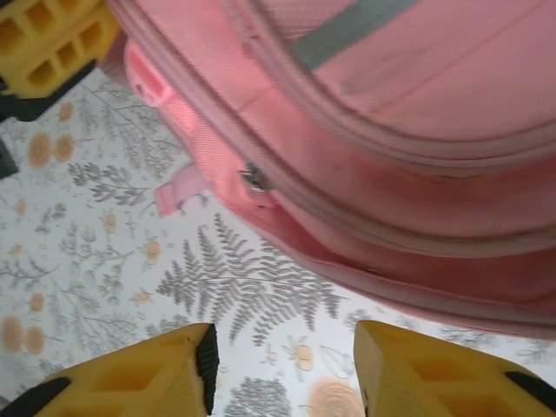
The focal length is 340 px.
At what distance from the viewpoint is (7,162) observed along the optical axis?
0.140 m

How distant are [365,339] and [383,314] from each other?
0.148 meters

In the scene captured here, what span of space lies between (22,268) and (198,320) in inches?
9.33

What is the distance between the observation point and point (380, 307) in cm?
21.9

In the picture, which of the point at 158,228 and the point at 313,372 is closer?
the point at 313,372

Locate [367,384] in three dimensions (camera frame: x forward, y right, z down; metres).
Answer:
(0.082, 0.021, 0.043)

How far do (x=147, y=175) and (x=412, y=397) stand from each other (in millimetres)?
291

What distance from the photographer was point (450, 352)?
70 mm

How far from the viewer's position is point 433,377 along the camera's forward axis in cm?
7.2

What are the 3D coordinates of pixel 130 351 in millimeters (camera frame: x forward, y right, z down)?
(74, -33, 31)

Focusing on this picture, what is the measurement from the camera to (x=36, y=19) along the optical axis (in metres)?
0.108

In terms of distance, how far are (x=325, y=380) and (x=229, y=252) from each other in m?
0.114

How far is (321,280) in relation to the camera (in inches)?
9.27

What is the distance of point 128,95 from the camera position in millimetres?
319

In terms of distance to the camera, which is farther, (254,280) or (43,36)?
(254,280)

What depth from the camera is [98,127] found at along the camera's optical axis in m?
0.332

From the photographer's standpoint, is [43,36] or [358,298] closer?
[43,36]
